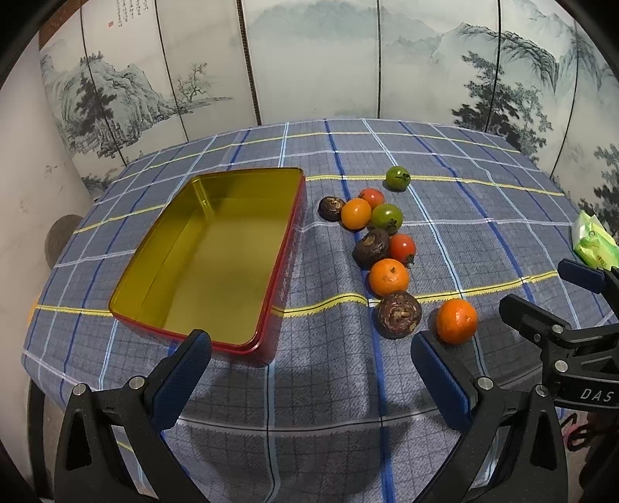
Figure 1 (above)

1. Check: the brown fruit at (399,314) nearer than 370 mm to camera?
yes
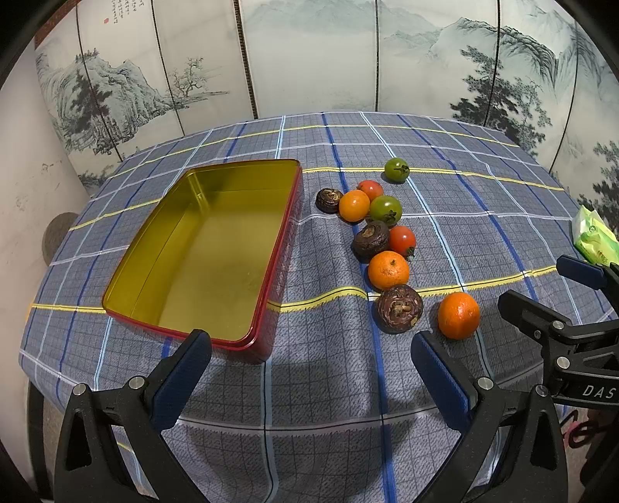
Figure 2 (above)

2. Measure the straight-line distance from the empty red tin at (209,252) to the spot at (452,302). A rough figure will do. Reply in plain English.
The distance of the empty red tin at (209,252) from the spot at (452,302) is about 258 mm.
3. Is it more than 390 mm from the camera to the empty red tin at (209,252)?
no
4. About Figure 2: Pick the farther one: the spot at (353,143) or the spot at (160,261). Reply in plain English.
Measured from the camera, the farther of the spot at (353,143) and the spot at (160,261) is the spot at (353,143).
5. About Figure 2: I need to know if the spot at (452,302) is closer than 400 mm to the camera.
yes
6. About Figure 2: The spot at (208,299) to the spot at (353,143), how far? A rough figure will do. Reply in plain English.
Between the spot at (208,299) and the spot at (353,143), the distance is 378 mm.
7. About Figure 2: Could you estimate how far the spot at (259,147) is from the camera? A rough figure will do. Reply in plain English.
The camera depth at the spot at (259,147) is 432 mm.
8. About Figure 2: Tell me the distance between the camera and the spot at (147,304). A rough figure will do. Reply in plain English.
The estimated depth of the spot at (147,304) from the camera is 221 mm.
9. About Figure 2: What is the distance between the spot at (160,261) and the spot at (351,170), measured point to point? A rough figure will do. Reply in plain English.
The direct distance between the spot at (160,261) and the spot at (351,170) works out to 304 mm.
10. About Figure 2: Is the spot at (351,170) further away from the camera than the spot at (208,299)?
yes
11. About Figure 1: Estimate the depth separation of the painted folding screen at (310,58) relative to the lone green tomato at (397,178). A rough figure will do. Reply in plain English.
Subtracting the depth of the lone green tomato at (397,178) from that of the painted folding screen at (310,58) gives 339 mm.
